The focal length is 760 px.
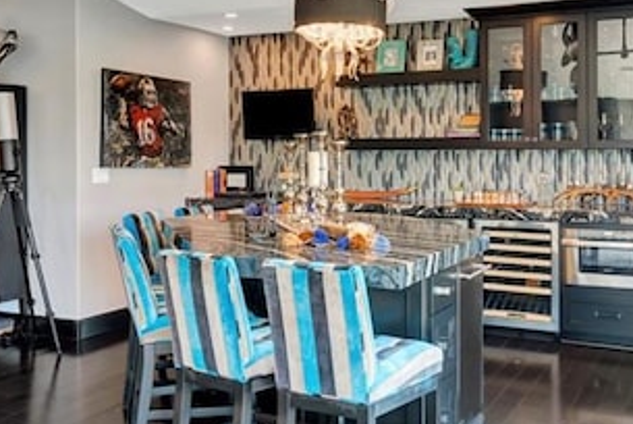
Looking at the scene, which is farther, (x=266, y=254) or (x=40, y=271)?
(x=40, y=271)

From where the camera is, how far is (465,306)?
3.47 m

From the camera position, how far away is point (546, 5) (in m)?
5.91

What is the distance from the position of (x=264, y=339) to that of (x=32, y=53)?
4055mm

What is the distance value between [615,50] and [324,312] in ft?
13.9

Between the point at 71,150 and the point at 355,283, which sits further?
the point at 71,150

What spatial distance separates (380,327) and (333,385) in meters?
0.75

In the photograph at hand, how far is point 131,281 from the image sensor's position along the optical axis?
3479 mm

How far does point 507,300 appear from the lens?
578 cm

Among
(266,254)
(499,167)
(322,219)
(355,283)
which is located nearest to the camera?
(355,283)

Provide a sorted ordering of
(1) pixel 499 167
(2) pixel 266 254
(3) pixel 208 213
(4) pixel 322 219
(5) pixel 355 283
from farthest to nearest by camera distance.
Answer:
(1) pixel 499 167
(3) pixel 208 213
(4) pixel 322 219
(2) pixel 266 254
(5) pixel 355 283

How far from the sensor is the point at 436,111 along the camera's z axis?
682 cm

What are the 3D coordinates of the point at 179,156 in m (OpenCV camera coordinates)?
(-1.24, -0.49, 7.06)

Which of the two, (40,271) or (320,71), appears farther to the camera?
(320,71)

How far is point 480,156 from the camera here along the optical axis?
6.68m

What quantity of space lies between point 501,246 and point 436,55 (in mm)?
1912

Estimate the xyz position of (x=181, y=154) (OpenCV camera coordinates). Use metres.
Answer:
(-1.23, -0.52, 7.09)

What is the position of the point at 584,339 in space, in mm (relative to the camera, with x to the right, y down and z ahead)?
(1983, 946, 5503)

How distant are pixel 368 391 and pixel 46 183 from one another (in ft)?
14.2

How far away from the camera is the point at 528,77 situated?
6.04m

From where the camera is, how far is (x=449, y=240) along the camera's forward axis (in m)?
3.35

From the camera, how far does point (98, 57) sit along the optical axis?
20.1ft

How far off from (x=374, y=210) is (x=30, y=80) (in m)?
2.96
